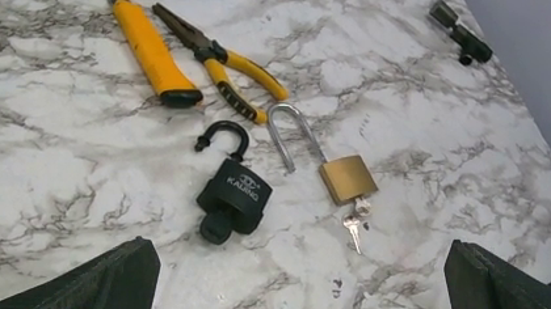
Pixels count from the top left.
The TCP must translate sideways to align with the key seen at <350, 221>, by 0.03 m to the right.
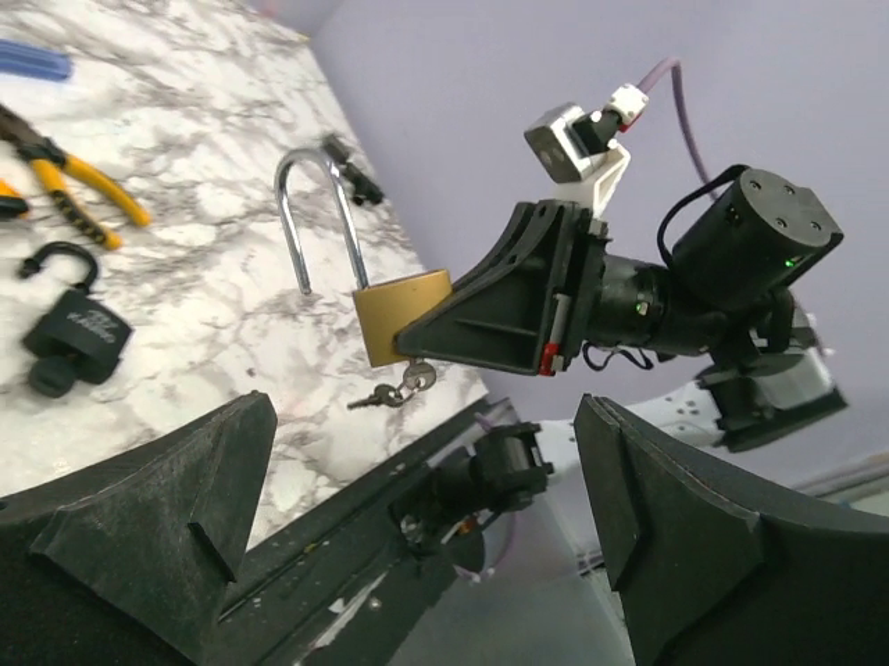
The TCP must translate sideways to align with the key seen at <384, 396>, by 0.03 m to the left.
